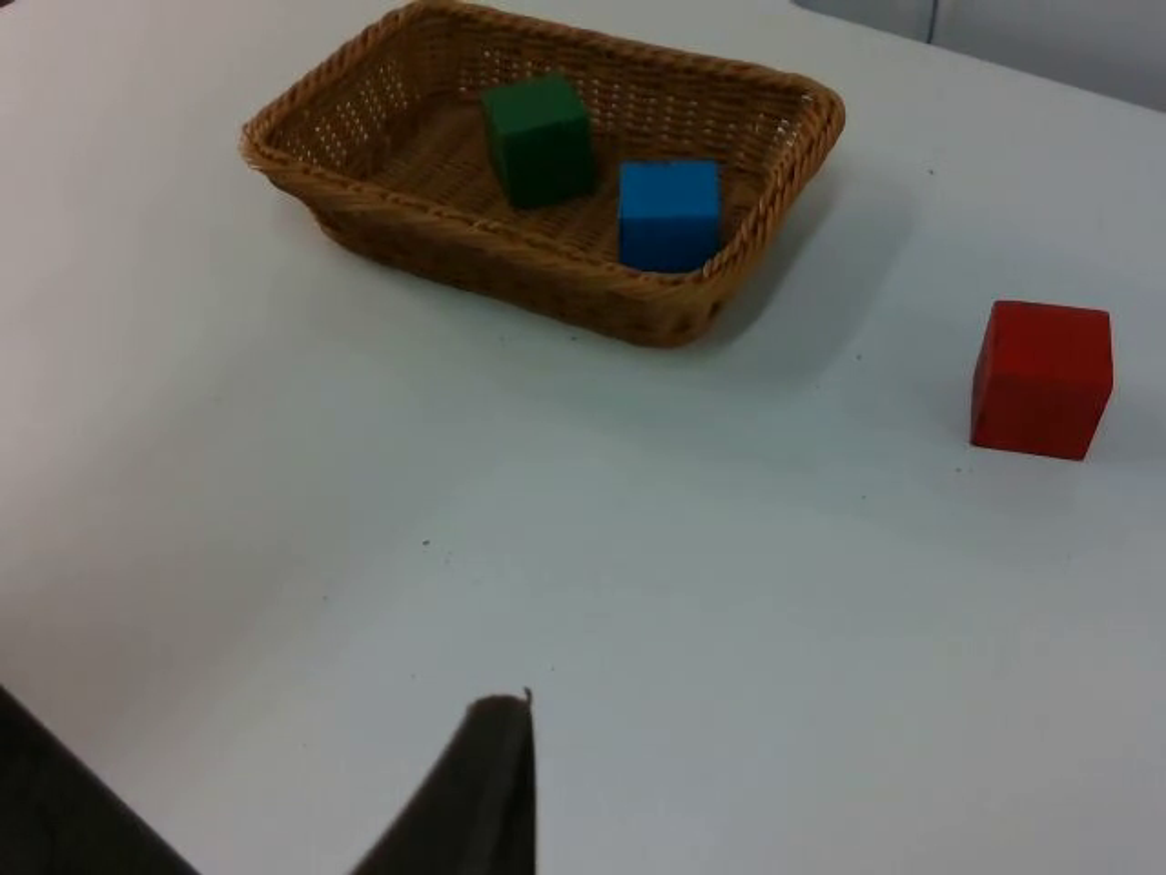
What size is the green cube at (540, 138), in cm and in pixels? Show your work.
True size ~ 6.8 cm
Edges: (527, 80), (555, 202)
Size in the image = sqrt((555 - 527)**2 + (202 - 80)**2) = 125 px
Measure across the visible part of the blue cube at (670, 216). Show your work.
True size ~ 4.8 cm
Edges: (620, 216), (718, 216)
Size in the image = 718 - 620 = 98 px
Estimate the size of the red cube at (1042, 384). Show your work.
True size ~ 6.6 cm
Edges: (1034, 452), (1053, 304)
Size in the image = sqrt((1053 - 1034)**2 + (452 - 304)**2) = 149 px
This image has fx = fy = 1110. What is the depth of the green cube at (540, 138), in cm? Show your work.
Distance = focal length * true size / size in the image = 1110 * 6.8 / 125 = 60.4 cm
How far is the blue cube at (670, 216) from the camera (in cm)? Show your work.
Distance = focal length * true size / size in the image = 1110 * 4.8 / 98 = 54.4 cm
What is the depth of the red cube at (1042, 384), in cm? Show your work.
Distance = focal length * true size / size in the image = 1110 * 6.6 / 149 = 49.2 cm
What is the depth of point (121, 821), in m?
0.42
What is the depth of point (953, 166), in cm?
65.7
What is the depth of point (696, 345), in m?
0.57
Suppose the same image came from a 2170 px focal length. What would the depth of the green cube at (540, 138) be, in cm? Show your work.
Distance = focal length * true size / size in the image = 2170 * 6.8 / 125 = 118.0 cm
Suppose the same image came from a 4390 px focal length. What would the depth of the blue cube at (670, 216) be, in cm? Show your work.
Distance = focal length * true size / size in the image = 4390 * 4.8 / 98 = 215.0 cm
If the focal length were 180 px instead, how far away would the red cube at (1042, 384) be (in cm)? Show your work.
Distance = focal length * true size / size in the image = 180 * 6.6 / 149 = 8.0 cm
